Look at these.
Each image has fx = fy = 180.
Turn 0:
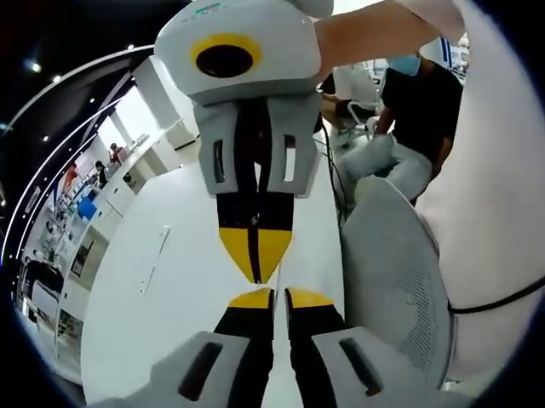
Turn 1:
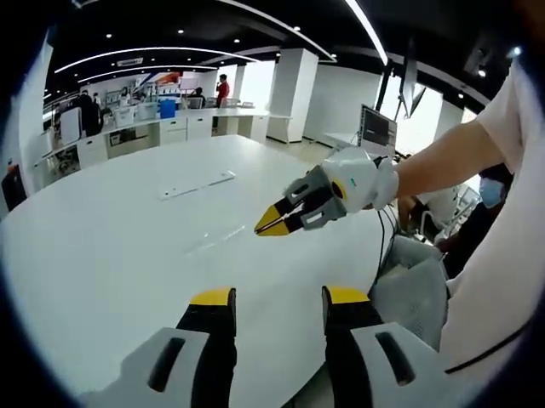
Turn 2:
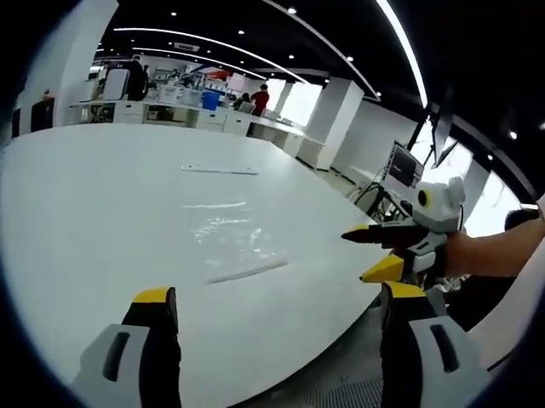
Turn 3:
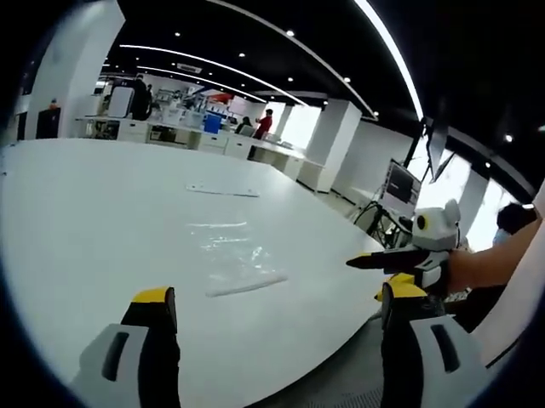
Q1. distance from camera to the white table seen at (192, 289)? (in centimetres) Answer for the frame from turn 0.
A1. About 39 cm

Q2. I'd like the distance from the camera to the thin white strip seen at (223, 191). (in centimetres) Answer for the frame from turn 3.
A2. About 63 cm

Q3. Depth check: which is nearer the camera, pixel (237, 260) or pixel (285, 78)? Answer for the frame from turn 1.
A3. Pixel (237, 260)

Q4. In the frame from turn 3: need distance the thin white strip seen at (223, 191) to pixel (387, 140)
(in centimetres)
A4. About 480 cm

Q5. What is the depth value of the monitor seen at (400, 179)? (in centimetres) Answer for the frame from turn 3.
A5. About 80 cm

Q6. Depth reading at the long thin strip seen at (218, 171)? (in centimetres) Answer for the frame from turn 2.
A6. About 58 cm

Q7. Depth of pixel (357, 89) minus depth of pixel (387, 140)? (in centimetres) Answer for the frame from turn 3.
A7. About -65 cm

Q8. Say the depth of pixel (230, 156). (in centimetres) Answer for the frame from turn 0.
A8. About 10 cm

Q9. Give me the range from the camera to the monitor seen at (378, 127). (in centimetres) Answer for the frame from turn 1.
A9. About 78 cm

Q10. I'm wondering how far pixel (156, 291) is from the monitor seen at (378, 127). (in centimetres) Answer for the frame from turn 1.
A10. About 108 cm

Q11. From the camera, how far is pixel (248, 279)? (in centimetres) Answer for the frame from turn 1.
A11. About 32 cm

